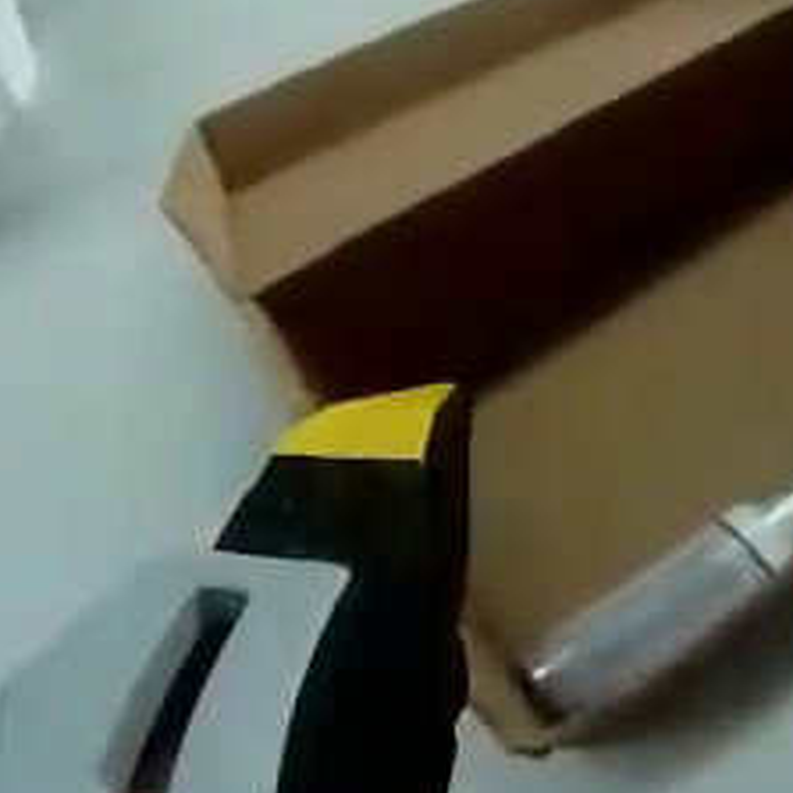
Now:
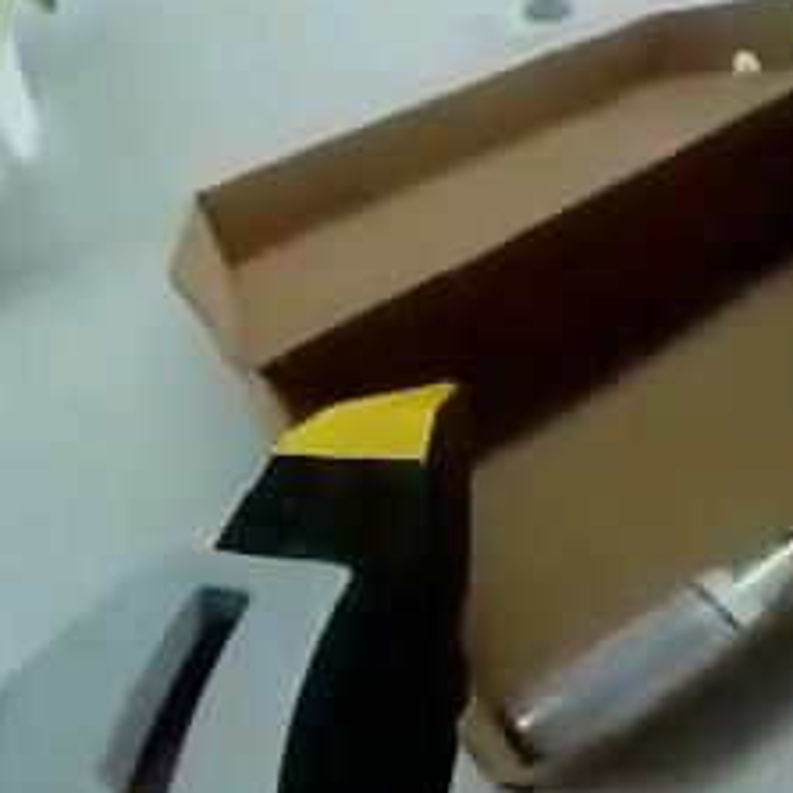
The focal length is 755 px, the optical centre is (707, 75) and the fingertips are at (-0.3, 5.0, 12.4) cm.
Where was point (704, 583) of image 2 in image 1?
[729, 518]
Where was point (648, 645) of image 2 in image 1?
[671, 589]
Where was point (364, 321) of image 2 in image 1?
[365, 241]
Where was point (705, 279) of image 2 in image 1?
[731, 186]
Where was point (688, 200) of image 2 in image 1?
[709, 107]
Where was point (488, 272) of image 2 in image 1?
[498, 185]
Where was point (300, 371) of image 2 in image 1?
[297, 297]
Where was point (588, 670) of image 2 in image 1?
[606, 616]
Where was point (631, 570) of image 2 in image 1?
[651, 509]
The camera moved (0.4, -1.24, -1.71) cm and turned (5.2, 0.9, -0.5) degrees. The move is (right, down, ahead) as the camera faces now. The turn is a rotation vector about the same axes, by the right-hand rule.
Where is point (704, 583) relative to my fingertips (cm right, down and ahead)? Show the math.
Same point in image 1: (729, 518)
Lens distortion: too large to triangulate
Depth ~ 21.0 cm
Right of the camera ~ -0.1 cm
Down from the camera ~ 16.9 cm
From the fingertips = (right, down, depth) - fingertips = (-0.1, 16.9, 21.0) - (-0.3, 5.0, 12.4) = (0.2, 11.9, 8.6) cm
Between the fingers? no
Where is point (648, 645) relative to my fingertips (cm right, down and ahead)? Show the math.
Same point in image 1: (671, 589)
Lens distortion: too large to triangulate
Depth ~ 18.8 cm
Right of the camera ~ -1.9 cm
Down from the camera ~ 18.0 cm
From the fingertips = (right, down, depth) - fingertips = (-1.9, 18.0, 18.8) - (-0.3, 5.0, 12.4) = (-1.6, 13.0, 6.4) cm
Between the fingers? no
